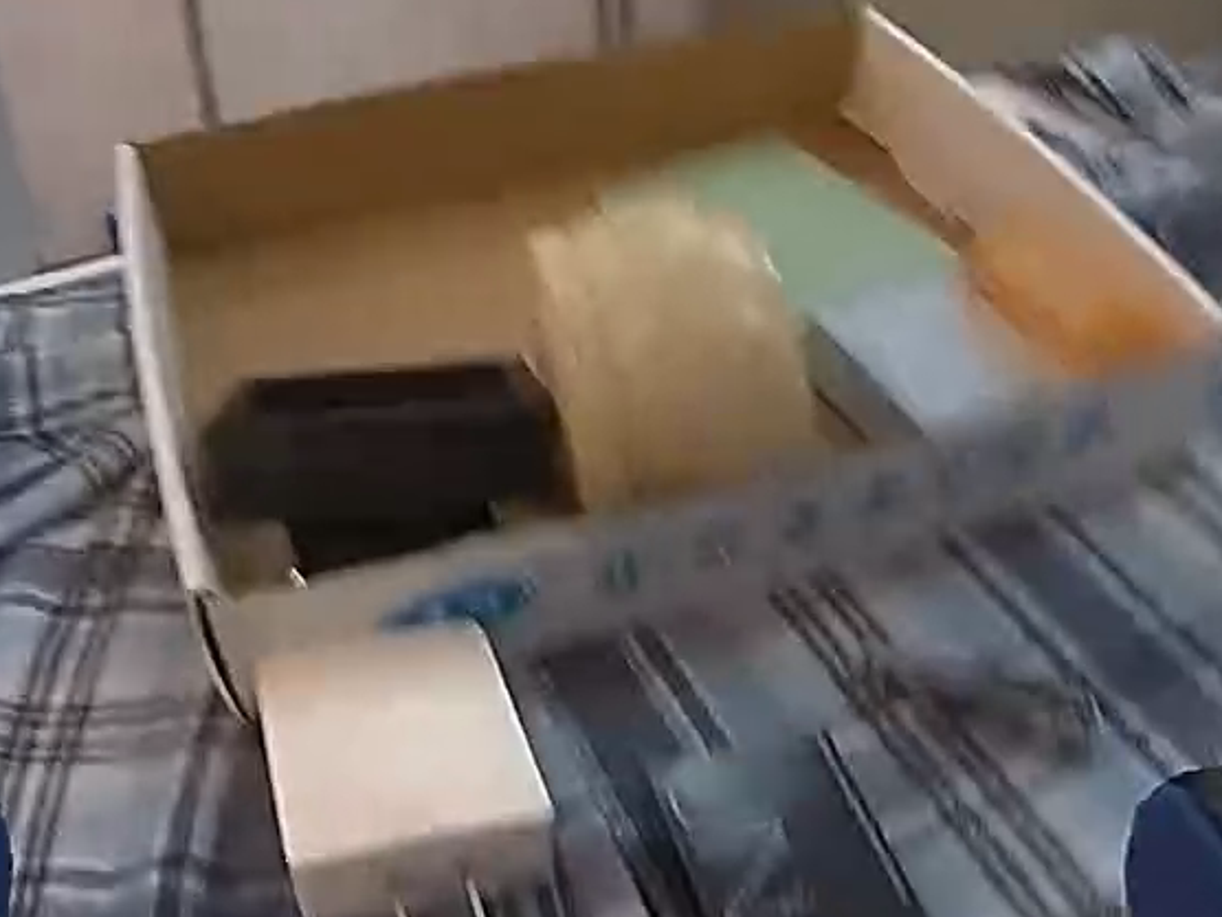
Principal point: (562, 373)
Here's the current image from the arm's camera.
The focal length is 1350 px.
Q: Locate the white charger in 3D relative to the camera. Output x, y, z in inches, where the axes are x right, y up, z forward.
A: (-1.1, -2.6, 8.7)
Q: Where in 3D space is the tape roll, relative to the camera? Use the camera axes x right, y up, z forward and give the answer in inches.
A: (0.8, 0.4, 9.9)
